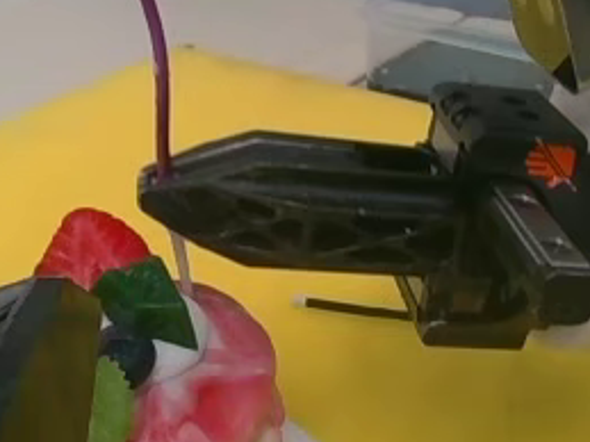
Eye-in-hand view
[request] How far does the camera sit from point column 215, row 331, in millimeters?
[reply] 229 mm
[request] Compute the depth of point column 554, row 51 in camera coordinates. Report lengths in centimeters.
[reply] 19.3 cm
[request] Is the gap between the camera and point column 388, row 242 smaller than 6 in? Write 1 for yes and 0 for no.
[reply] 0
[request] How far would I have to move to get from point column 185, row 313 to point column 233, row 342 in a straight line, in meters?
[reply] 0.016 m
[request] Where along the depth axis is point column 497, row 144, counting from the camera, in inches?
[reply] 8.1 in
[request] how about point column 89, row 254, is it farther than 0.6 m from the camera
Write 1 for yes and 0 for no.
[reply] 0
